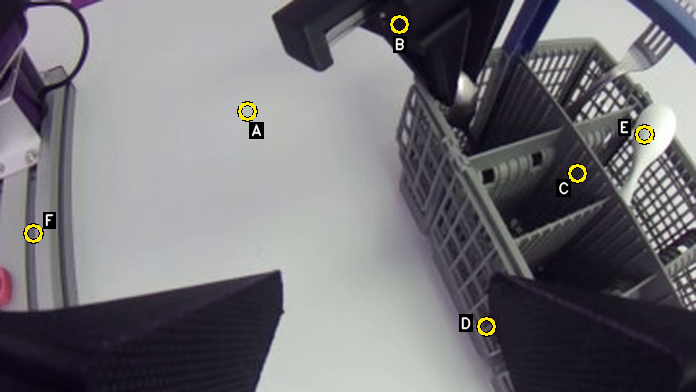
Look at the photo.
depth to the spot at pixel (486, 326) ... 25cm
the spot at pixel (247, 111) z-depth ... 38cm
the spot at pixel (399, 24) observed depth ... 16cm
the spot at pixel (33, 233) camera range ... 28cm
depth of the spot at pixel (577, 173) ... 23cm
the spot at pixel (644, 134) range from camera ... 22cm
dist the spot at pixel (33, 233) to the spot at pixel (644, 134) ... 43cm
